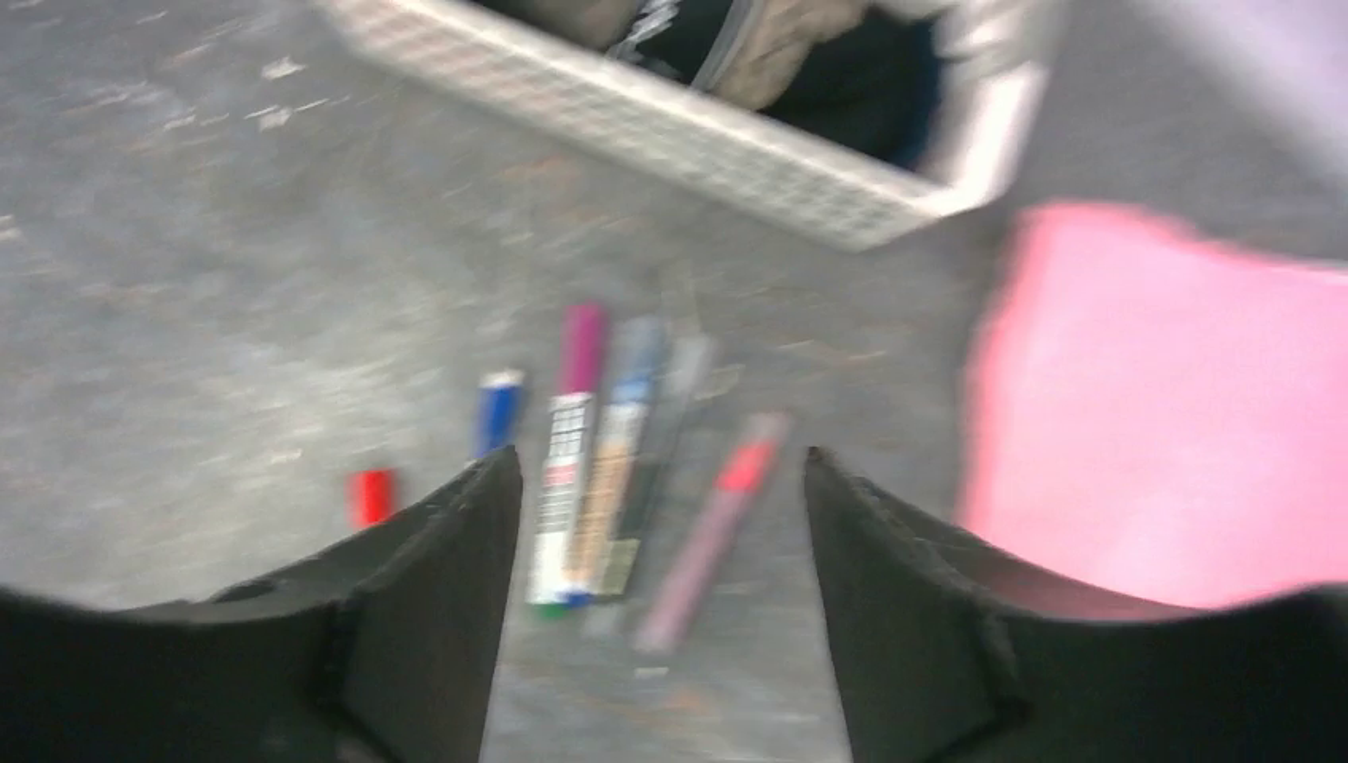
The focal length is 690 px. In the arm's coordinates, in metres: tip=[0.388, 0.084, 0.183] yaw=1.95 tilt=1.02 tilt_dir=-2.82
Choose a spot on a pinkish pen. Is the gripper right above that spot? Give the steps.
Pinkish pen: pixel (712, 533)
Spot straight below the gripper: (629, 467)
Offset right in the picture ~ 0.038 m
Offset up in the picture ~ -0.029 m
Picture right, in the arm's axes = (cos(yaw), sin(yaw)) = (cos(1.95), sin(1.95)) = (-0.370, 0.929)
Picture up, in the arm's axes = (-sin(yaw), cos(yaw)) = (-0.929, -0.370)
Move = offset right * picture right + offset up * picture up = 0.038 * (-0.370, 0.929) + (-0.029) * (-0.929, -0.370) = (0.013, 0.046) m
New position = tip + move = (0.388, 0.084) + (0.013, 0.046) = (0.401, 0.130) m
Length of the move = sqrt(0.013**2 + 0.046**2) = 0.048 m
Lined up (within 0.02 m)? 0.048 >= 0.02, so no
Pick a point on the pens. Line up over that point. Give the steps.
Pens: pixel (612, 472)
Spot straight below the gripper: (629, 467)
Offset right in the picture ~ -0.008 m
Offset up in the picture ~ -0.002 m
Picture right, in the arm's axes = (cos(yaw), sin(yaw)) = (cos(1.95), sin(1.95)) = (-0.370, 0.929)
Picture up, in the arm's axes = (-sin(yaw), cos(yaw)) = (-0.929, -0.370)
Move = offset right * picture right + offset up * picture up = -0.008 * (-0.370, 0.929) + (-0.002) * (-0.929, -0.370) = (0.005, -0.007) m
New position = tip + move = (0.388, 0.084) + (0.005, -0.007) = (0.393, 0.077) m
Length of the move = sqrt(0.005**2 + (-0.007)**2) = 0.009 m
Lined up already (within 0.02 m)? 0.009 < 0.02, so yes
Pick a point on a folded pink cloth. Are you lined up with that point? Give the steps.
Folded pink cloth: pixel (1161, 396)
Spot straight below the gripper: (629, 467)
Offset right in the picture ~ 0.238 m
Offset up in the picture ~ 0.032 m
Picture right, in the arm's axes = (cos(yaw), sin(yaw)) = (cos(1.95), sin(1.95)) = (-0.370, 0.929)
Picture up, in the arm's axes = (-sin(yaw), cos(yaw)) = (-0.929, -0.370)
Move = offset right * picture right + offset up * picture up = 0.238 * (-0.370, 0.929) + 0.032 * (-0.929, -0.370) = (-0.118, 0.209) m
New position = tip + move = (0.388, 0.084) + (-0.118, 0.209) = (0.270, 0.293) m
Length of the move = sqrt((-0.118)**2 + 0.209**2) = 0.240 m
Lined up (within 0.02 m)? 0.240 >= 0.02, so no
